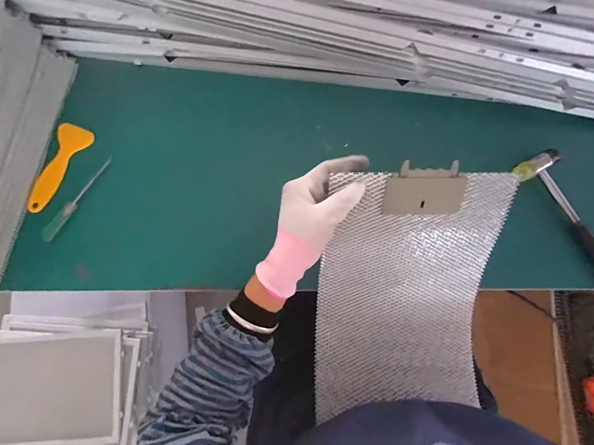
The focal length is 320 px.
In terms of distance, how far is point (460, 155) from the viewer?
519 mm

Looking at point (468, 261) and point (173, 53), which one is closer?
point (468, 261)

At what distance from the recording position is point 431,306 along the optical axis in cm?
40.8

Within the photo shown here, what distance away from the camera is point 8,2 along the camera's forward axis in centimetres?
39.3

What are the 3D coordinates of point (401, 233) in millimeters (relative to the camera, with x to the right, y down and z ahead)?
(116, 12, 356)

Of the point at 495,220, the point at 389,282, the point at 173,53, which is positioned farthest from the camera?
the point at 173,53

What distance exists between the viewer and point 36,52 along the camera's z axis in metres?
0.431

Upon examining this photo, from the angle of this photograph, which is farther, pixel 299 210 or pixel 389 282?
pixel 389 282

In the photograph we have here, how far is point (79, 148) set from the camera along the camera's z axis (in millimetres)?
449

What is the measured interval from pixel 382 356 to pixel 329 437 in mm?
156

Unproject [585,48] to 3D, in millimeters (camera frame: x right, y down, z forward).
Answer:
(365, -220, 406)

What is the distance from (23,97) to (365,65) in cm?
46.1

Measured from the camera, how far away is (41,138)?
44.6cm

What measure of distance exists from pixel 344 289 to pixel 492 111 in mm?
339

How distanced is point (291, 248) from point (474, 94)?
0.356 m

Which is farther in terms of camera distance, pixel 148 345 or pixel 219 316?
pixel 148 345

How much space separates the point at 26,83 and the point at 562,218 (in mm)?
743

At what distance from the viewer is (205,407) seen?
0.309 m

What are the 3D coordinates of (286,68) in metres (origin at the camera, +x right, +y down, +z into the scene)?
(-0.016, -0.229, 0.477)

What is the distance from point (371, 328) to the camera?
0.410 m

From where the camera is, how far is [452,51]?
0.408m

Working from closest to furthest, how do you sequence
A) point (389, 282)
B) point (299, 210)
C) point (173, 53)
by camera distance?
point (299, 210)
point (389, 282)
point (173, 53)

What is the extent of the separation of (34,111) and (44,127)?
23 millimetres
